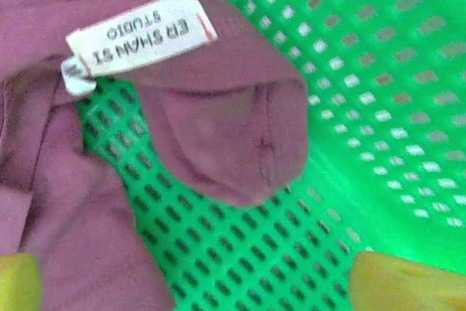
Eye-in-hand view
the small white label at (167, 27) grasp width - 16 millimeters
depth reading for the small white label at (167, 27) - 112 millimeters
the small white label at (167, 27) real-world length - 39 millimeters
